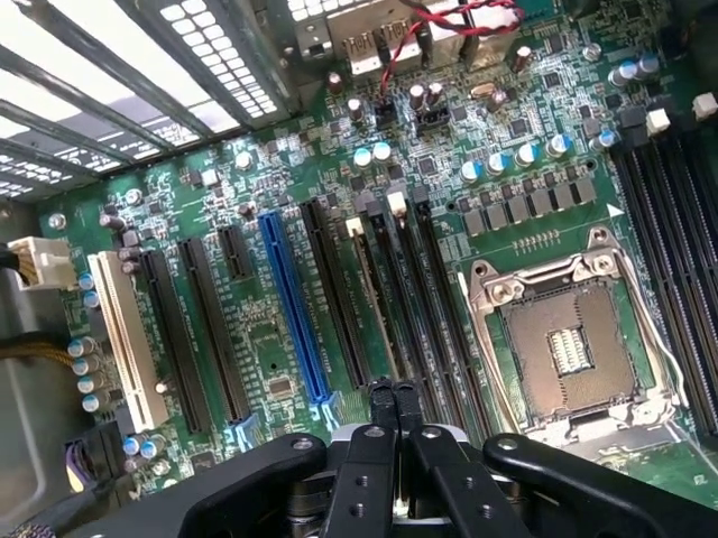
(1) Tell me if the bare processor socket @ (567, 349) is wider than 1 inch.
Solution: yes
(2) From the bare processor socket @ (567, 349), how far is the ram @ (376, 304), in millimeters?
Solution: 90 millimeters or so.
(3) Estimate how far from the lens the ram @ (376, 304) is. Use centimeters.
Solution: It's 20.6 centimeters away.
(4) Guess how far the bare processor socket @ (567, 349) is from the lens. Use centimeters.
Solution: I'd say 20.2 centimeters.
